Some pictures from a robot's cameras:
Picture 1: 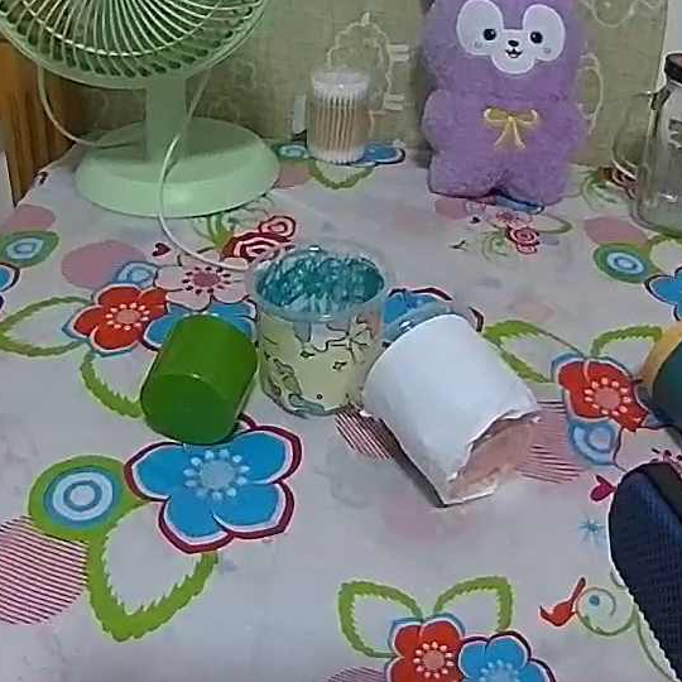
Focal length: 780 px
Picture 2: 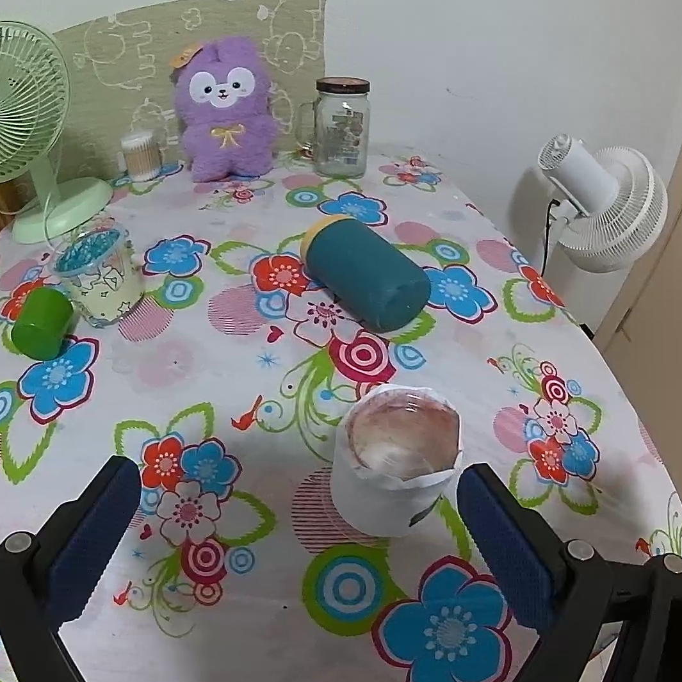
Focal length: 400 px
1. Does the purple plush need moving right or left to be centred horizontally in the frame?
right
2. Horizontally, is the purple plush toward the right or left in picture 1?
right
